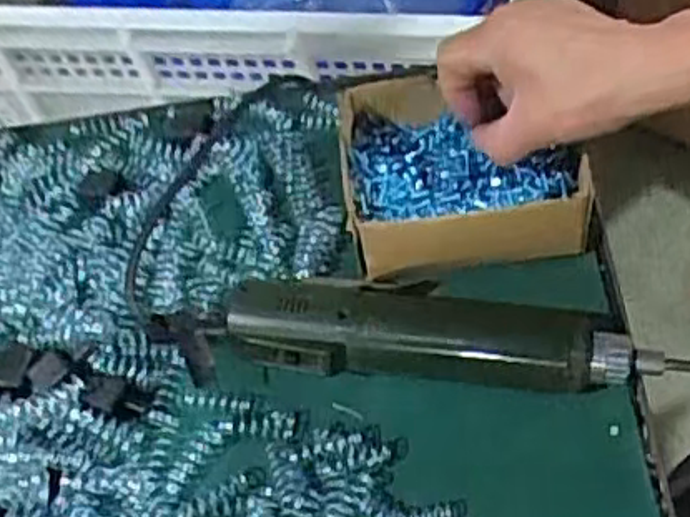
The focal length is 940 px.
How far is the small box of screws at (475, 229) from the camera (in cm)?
51.8
